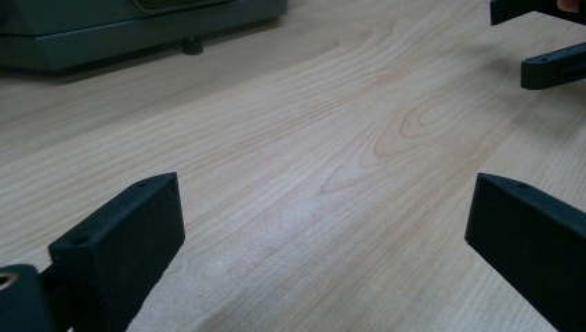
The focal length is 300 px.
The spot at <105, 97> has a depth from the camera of 28.1 cm.
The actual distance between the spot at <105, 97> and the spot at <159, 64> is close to 7.4 cm.
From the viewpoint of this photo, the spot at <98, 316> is 6.2 cm away.
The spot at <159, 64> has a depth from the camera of 32.9 cm.
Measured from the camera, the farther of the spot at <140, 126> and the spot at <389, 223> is the spot at <140, 126>.
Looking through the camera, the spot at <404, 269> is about 18.7 cm away.
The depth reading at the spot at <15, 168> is 21.5 cm.
